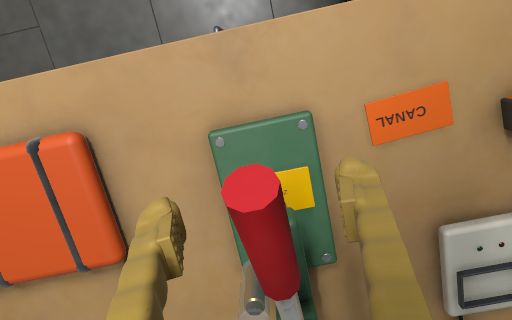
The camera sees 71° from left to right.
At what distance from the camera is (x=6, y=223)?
19.22 inches

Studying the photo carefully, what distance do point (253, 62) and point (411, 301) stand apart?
16.30 inches

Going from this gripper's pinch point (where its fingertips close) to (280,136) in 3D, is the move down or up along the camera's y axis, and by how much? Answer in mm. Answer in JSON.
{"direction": "up", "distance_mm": 51}

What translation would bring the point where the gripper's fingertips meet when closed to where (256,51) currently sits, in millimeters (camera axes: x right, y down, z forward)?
(-1, -159, 284)

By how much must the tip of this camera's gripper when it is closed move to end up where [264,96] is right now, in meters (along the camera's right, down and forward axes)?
(0.010, -0.104, 0.301)

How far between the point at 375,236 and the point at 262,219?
63mm

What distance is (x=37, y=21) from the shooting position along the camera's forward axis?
1270 mm

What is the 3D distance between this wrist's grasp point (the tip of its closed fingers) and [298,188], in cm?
32.0

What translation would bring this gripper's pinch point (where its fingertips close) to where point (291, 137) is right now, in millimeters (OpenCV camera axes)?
(45, -50, 296)

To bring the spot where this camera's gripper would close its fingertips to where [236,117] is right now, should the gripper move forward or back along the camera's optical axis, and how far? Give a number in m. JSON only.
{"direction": "forward", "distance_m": 0.309}

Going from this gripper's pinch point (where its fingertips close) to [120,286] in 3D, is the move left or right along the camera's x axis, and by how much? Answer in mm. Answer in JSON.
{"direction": "left", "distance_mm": 44}

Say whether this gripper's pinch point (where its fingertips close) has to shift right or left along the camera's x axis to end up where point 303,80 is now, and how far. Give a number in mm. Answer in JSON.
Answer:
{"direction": "right", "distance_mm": 61}

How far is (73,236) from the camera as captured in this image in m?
0.494

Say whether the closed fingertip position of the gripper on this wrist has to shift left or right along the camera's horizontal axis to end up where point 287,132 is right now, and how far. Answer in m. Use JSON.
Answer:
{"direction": "right", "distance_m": 0.040}

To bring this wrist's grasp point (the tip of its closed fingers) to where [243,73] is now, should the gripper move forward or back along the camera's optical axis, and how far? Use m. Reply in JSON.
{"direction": "forward", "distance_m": 0.292}

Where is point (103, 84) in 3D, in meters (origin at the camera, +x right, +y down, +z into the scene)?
(-0.199, -0.099, 0.468)

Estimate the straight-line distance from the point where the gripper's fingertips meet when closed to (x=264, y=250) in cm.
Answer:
2.7

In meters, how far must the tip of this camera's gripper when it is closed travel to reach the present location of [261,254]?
0.031

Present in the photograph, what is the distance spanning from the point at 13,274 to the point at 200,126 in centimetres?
34.4

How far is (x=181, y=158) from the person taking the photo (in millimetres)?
498
